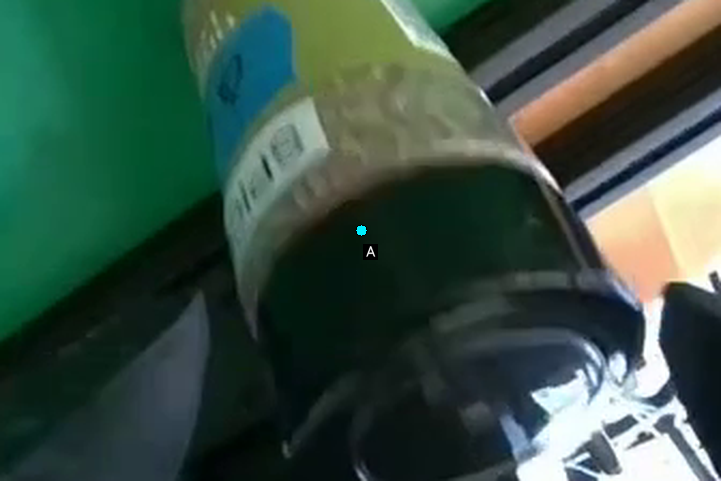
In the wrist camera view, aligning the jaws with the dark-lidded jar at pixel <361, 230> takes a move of 1.0 centimetres to the left and 2.6 centimetres up.
